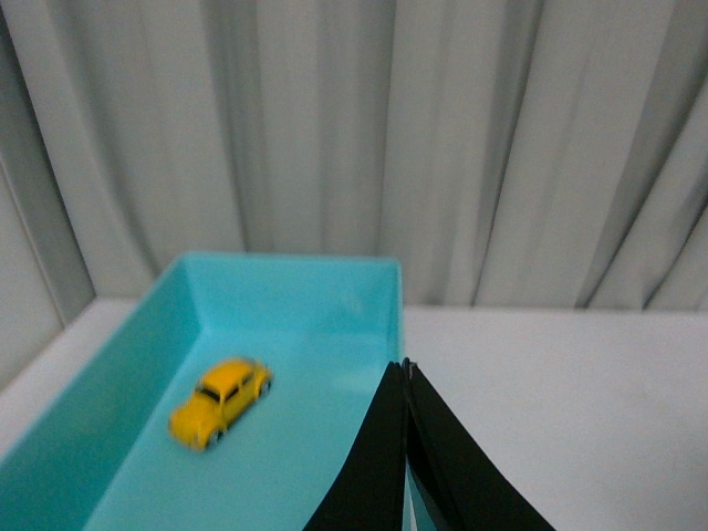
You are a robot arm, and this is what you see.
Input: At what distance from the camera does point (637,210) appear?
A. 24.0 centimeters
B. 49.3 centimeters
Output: B
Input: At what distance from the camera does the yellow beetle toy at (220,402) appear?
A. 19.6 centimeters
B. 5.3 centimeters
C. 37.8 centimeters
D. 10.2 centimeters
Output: C
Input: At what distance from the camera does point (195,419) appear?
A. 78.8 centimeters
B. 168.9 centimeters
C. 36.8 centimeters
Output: C
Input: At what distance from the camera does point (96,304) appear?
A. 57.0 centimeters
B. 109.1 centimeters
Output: A
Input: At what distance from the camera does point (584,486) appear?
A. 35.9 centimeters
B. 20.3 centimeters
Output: A
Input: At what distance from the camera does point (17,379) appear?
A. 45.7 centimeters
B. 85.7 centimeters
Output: A
